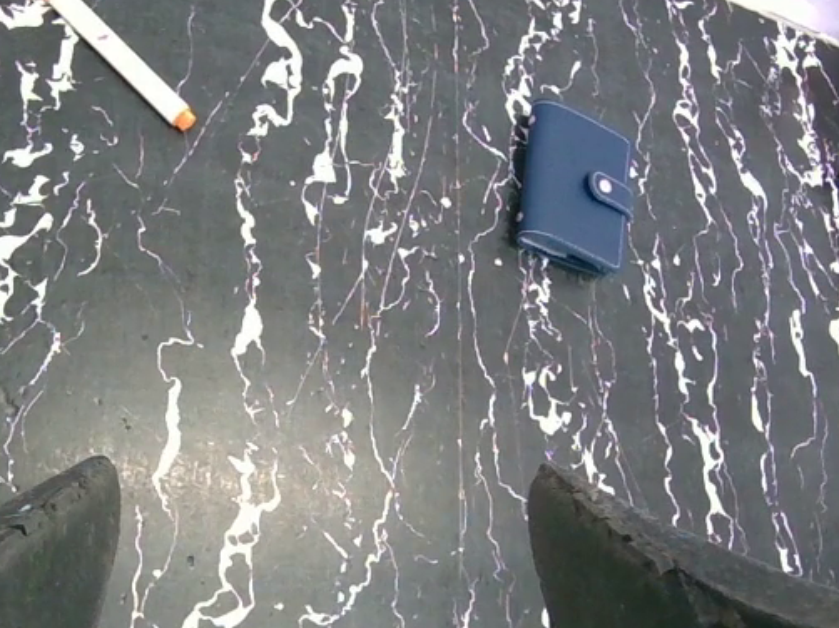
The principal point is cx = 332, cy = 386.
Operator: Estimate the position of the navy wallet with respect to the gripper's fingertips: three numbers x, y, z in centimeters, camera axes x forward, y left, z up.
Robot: (30.3, -15.4, 13.0)
